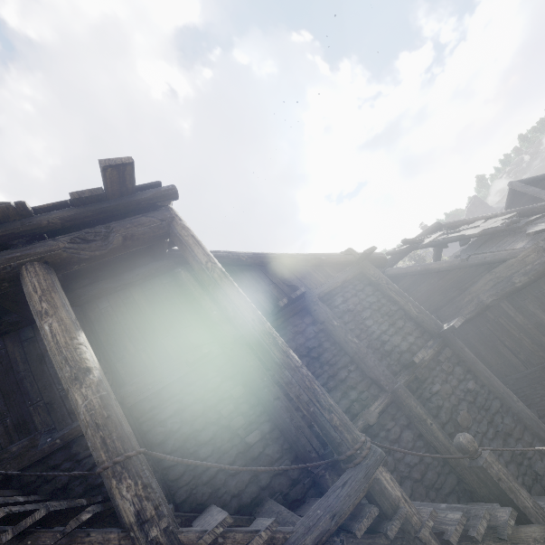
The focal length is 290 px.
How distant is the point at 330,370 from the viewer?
21.7 ft

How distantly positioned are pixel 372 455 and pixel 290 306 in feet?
13.2

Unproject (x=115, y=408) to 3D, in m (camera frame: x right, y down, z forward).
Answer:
(-1.85, 1.61, 3.36)

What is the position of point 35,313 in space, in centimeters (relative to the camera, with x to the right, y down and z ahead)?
(-316, 55, 381)

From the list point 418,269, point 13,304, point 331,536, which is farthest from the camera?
point 418,269

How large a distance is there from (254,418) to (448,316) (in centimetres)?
886

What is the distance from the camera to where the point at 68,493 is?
4.42m

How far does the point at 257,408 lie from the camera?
19.0ft

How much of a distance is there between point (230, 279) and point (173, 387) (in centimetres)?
262

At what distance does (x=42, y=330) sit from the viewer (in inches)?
146

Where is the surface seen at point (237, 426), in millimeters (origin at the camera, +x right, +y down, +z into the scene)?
(-675, 2933, 5446)

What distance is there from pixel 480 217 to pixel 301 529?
47.2 feet

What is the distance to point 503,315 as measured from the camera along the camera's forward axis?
9.28 m

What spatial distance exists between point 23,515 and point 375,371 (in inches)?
244

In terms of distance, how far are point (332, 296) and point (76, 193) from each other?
6125 mm

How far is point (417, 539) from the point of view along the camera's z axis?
322cm

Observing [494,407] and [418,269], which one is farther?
[418,269]

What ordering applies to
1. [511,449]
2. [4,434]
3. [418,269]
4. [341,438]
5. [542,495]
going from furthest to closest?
[418,269]
[542,495]
[4,434]
[511,449]
[341,438]

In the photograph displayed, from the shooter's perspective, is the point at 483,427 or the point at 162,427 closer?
the point at 162,427

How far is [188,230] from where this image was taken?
5.23 metres

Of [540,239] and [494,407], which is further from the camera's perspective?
[540,239]

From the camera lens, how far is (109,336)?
592 centimetres

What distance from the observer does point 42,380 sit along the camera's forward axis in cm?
520
